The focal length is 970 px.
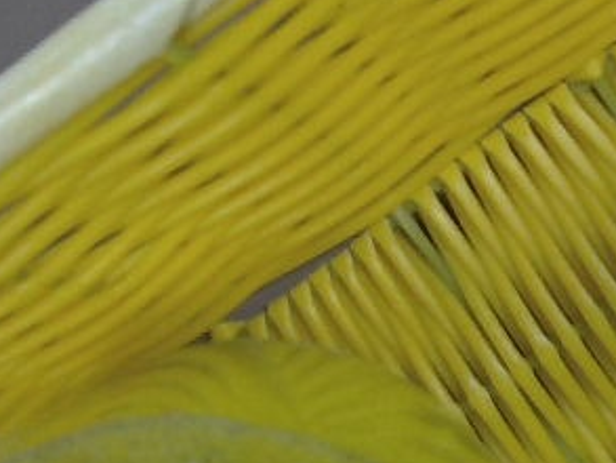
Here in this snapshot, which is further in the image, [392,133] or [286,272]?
[286,272]

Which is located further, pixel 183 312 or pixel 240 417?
pixel 183 312

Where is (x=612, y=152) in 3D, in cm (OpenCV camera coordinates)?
(5.6, -1.4, 17.3)

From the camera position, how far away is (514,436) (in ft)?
0.59

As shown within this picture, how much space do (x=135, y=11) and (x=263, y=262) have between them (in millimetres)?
63

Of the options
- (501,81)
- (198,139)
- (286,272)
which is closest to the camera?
(198,139)

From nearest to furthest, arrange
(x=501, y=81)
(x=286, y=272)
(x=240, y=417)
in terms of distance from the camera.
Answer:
(x=240, y=417) < (x=501, y=81) < (x=286, y=272)

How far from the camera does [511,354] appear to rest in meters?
0.18

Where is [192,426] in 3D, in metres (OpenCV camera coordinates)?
(-0.013, 0.023, 0.118)

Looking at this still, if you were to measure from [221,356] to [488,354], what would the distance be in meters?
0.06

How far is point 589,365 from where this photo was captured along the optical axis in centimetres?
17.6

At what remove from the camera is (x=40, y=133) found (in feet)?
0.43

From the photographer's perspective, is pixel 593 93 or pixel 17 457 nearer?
pixel 17 457

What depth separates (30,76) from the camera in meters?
0.13

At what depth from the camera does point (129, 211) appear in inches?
5.98

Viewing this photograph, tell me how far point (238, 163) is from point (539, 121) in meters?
0.06

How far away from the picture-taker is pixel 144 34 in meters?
0.13

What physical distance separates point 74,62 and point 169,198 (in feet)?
0.10

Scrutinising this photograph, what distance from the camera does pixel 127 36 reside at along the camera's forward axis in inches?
5.06

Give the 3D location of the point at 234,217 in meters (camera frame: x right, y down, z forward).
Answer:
(-0.012, -0.002, 0.164)

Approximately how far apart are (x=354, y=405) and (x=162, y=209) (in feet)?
0.14

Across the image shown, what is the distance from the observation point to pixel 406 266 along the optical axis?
0.18 m
